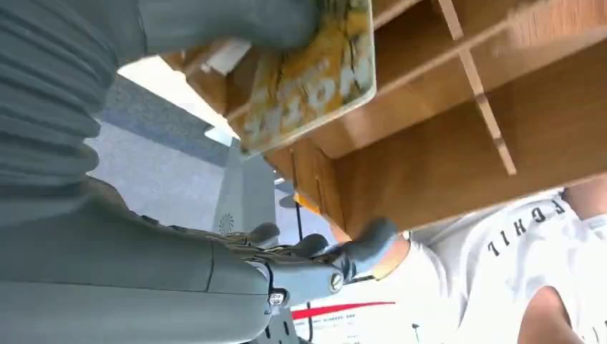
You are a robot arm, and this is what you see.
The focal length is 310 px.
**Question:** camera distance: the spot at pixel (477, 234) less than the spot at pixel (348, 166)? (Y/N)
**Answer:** N

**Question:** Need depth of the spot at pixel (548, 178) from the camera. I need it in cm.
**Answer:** 14.2

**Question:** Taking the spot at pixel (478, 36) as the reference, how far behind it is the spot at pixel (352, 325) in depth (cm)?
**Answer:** 485.8

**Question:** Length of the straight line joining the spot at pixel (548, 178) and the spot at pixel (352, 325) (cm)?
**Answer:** 543.8

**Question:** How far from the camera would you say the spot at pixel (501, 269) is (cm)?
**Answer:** 62.5

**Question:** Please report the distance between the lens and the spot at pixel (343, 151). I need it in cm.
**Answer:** 21.5

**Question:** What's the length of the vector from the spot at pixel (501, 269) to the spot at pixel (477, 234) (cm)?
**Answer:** 8.2

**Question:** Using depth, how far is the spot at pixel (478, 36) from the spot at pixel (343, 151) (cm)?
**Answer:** 11.8

